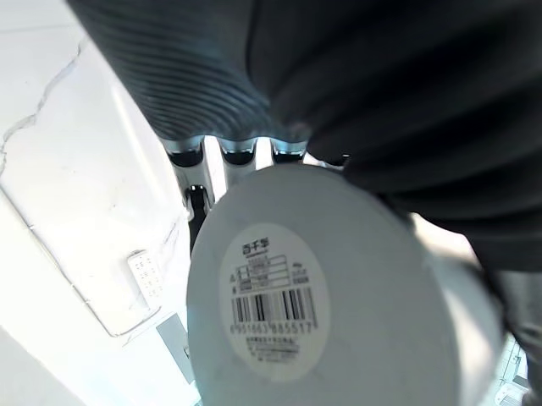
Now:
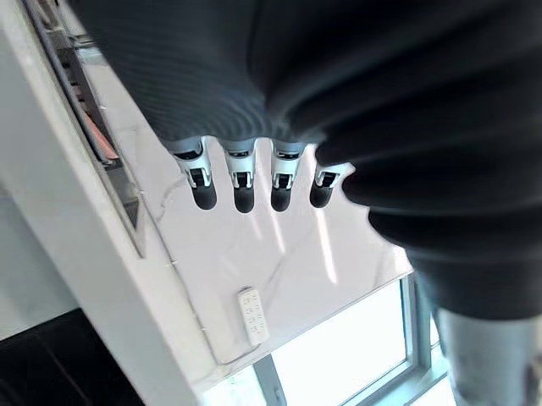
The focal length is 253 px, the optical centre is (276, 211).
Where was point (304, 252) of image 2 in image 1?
hidden
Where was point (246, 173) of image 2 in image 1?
moved
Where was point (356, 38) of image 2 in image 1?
on the gripper
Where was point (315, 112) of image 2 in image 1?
on the gripper
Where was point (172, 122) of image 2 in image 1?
on the gripper
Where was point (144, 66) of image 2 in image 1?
on the gripper
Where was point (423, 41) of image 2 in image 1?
on the gripper
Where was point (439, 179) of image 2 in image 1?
on the gripper
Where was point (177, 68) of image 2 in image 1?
on the gripper
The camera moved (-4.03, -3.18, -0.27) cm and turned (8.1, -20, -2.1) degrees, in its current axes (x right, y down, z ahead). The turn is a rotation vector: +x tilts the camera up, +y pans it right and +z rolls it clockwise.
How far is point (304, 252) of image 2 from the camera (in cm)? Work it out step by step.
Same point in image 1: hidden, so can't triangulate
Depth by eye ≈ 94.5 cm
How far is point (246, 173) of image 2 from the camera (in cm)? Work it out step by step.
Same point in image 1: it moved, so can't triangulate
Depth by eye ≈ 16.6 cm
